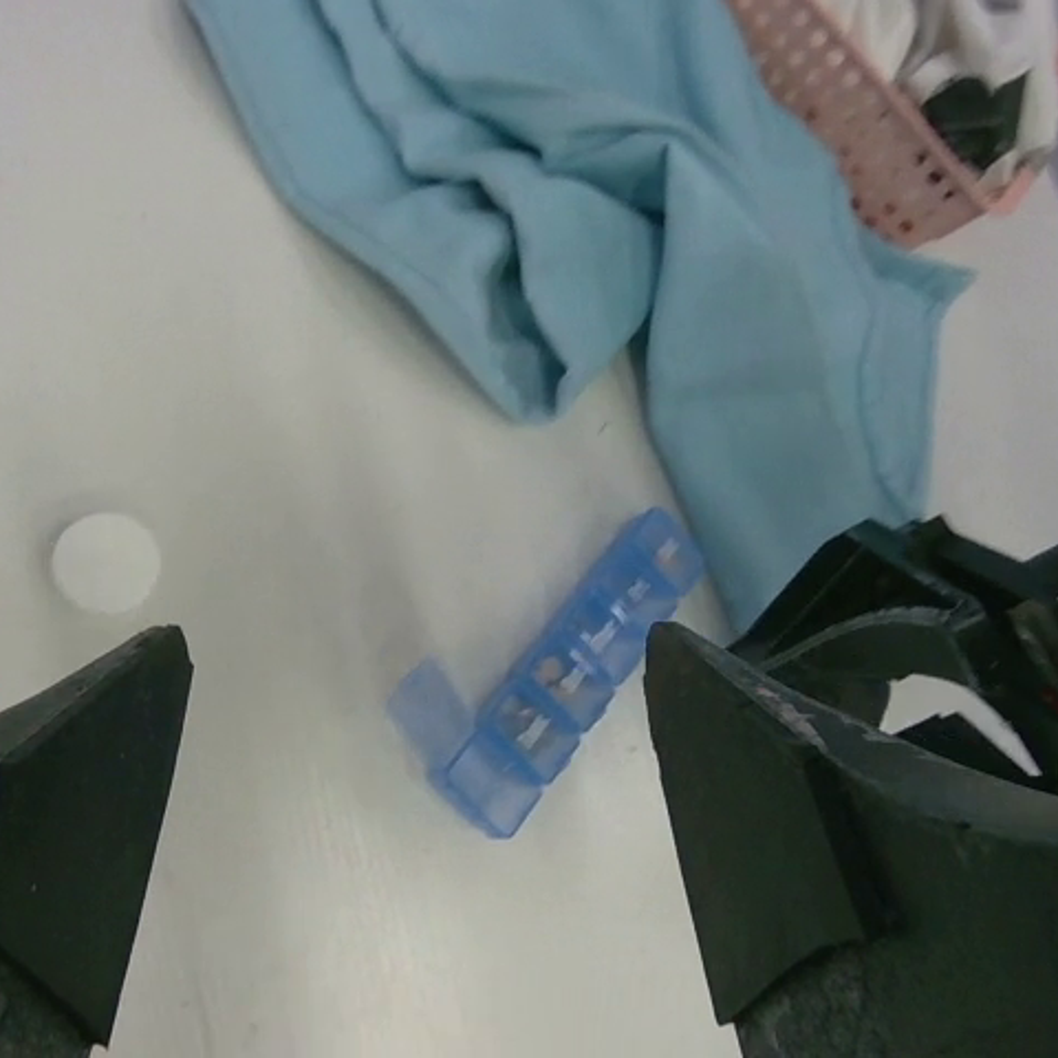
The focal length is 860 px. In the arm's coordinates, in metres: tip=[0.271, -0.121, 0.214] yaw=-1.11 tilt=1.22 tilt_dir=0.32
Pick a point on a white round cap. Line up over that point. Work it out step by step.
White round cap: pixel (106, 560)
Going straight down, the gripper lands at: (225, 733)
Error right in the picture ≈ -0.050 m
Error up in the picture ≈ 0.063 m
Picture right, in the arm's axes = (cos(yaw), sin(yaw)) = (cos(-1.11), sin(-1.11)) = (0.445, -0.896)
Picture up, in the arm's axes = (-sin(yaw), cos(yaw)) = (0.896, 0.445)
Move = error right * picture right + error up * picture up = -0.050 * (0.445, -0.896) + 0.063 * (0.896, 0.445) = (0.034, 0.073) m
Goal = tip + move = (0.271, -0.121) + (0.034, 0.073) = (0.305, -0.048) m
Distance to move = sqrt(0.034^2 + 0.073^2) = 0.081 m
Lined up already (within 0.02 m)? 0.081 >= 0.02, so no
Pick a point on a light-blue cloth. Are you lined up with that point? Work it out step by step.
Light-blue cloth: pixel (576, 177)
Going straight down, the gripper lands at: (225, 733)
Error right in the picture ≈ 0.144 m
Error up in the picture ≈ 0.266 m
Picture right, in the arm's axes = (cos(yaw), sin(yaw)) = (cos(-1.11), sin(-1.11)) = (0.445, -0.896)
Picture up, in the arm's axes = (-sin(yaw), cos(yaw)) = (0.896, 0.445)
Move = error right * picture right + error up * picture up = 0.144 * (0.445, -0.896) + 0.266 * (0.896, 0.445) = (0.302, -0.011) m
Goal = tip + move = (0.271, -0.121) + (0.302, -0.011) = (0.573, -0.132) m
Distance to move = sqrt(0.302^2 + (-0.011)^2) = 0.302 m
Lined up (within 0.02 m)? 0.302 >= 0.02, so no
